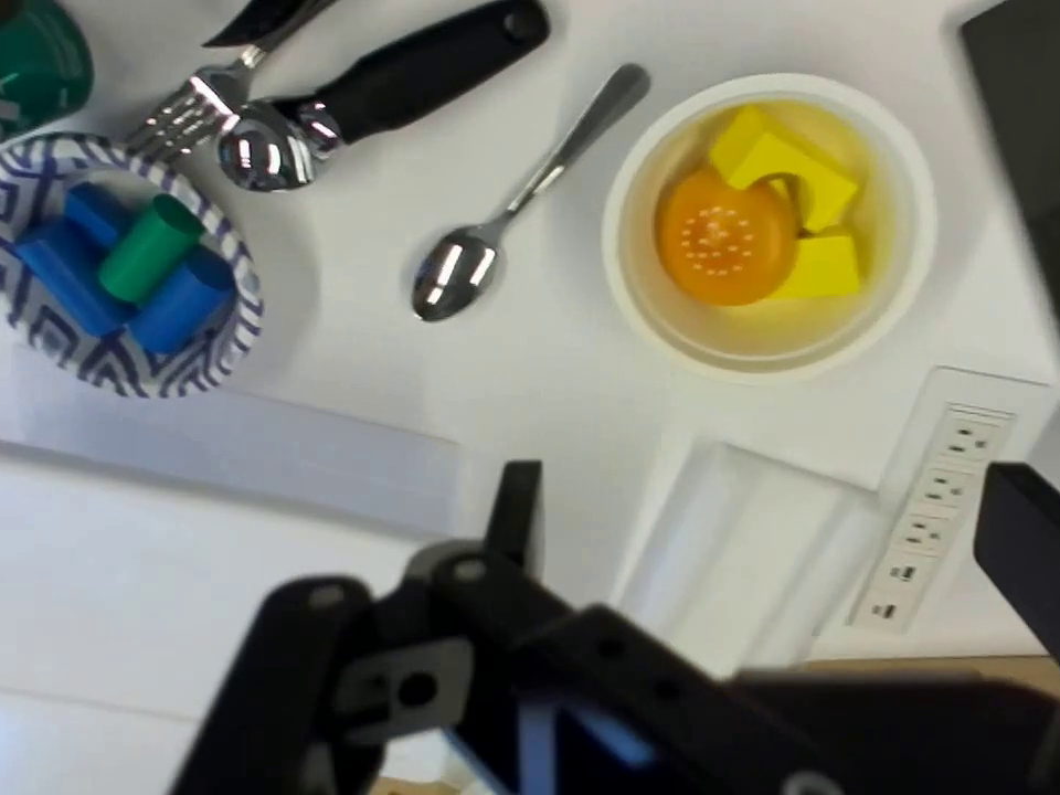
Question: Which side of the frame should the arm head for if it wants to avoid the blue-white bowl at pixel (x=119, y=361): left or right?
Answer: Right.

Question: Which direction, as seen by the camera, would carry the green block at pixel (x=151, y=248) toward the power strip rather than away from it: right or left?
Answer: Right.

